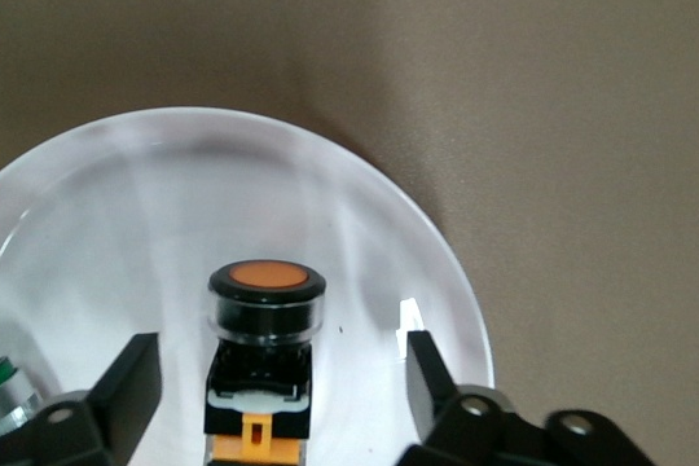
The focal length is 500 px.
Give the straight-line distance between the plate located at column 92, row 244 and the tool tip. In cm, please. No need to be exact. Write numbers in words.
Seven centimetres
